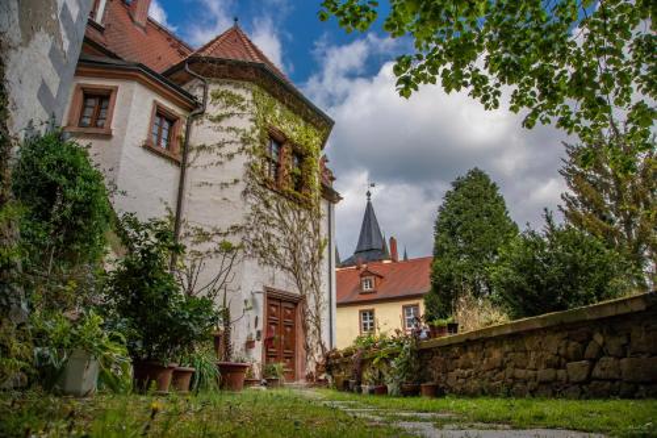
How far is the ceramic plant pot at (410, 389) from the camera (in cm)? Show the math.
Endpoints: (400, 389), (420, 389)
True size ≈ 32.6 cm
Size in the image = 420 − 400 = 20 px
Focal length ≈ 440 px
Distance from the camera = focal length × true size ÷ size in the image = 440 × 32.6 ÷ 20 = 717.2 cm
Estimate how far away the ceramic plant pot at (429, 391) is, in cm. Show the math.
Endpoints: (420, 390), (440, 390)
True size ≈ 30.5 cm
Size in the image = 440 − 420 = 20 px
Distance from the camera = focal length × true size ÷ size in the image = 440 × 30.5 ÷ 20 = 671.0 cm
